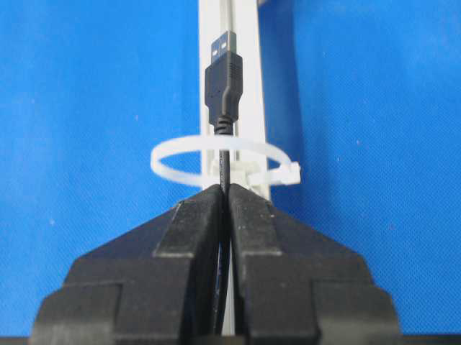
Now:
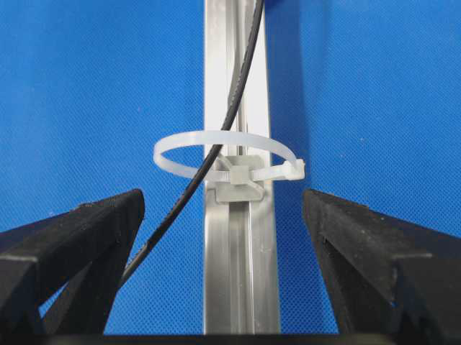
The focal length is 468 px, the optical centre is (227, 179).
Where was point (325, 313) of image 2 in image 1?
hidden
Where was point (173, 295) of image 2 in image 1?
hidden
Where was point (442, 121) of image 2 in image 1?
[437, 122]
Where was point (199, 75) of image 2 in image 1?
[195, 82]
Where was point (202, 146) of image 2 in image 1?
[200, 151]
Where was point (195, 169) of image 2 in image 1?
[193, 175]
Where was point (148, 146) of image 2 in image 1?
[145, 153]
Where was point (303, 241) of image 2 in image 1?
hidden
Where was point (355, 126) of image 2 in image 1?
[351, 128]
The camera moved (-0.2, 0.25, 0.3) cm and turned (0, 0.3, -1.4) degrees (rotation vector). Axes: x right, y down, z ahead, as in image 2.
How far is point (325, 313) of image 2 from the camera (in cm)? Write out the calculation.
Same point in image 1: hidden, so can't triangulate
Estimated depth ≈ 20.3 cm
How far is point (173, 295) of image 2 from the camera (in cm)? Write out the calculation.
Same point in image 1: hidden, so can't triangulate
Estimated depth ≈ 20.7 cm
